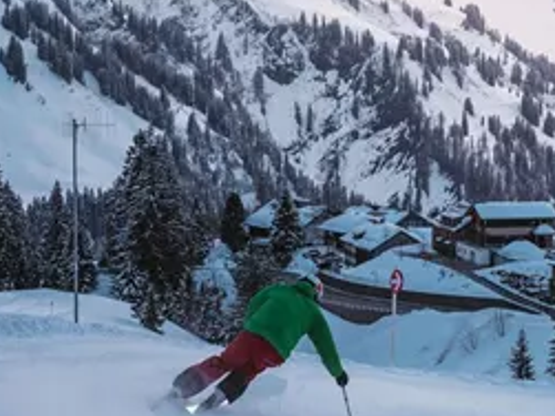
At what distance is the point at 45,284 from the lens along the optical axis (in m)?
64.9

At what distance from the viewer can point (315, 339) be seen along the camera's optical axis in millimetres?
9468

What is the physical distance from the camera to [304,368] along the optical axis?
14.3 meters

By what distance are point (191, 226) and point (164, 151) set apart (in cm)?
426

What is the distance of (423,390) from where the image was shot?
12.8 m

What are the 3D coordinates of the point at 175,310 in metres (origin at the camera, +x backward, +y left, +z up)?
(-48.54, 5.14, -5.36)

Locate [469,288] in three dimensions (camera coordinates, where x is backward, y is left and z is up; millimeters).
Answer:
(-76770, -16669, -7096)

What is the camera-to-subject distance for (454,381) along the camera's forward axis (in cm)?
1463

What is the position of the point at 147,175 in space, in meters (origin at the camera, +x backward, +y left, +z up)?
(-47.35, 6.44, 1.63)

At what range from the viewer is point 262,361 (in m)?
9.67

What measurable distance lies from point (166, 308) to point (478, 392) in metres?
35.9

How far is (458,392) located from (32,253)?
52495mm

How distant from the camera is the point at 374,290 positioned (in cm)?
7796

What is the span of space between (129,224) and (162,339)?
27097mm

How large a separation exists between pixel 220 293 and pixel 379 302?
16.5 metres

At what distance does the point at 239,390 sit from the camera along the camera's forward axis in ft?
31.3

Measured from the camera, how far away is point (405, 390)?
41.1 ft
